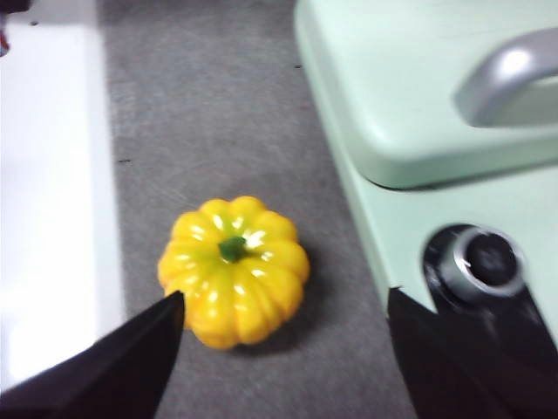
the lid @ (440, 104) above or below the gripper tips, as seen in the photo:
above
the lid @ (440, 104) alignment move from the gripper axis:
right by 78 millimetres; up by 49 millimetres
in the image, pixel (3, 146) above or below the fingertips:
above
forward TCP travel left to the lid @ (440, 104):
102 millimetres
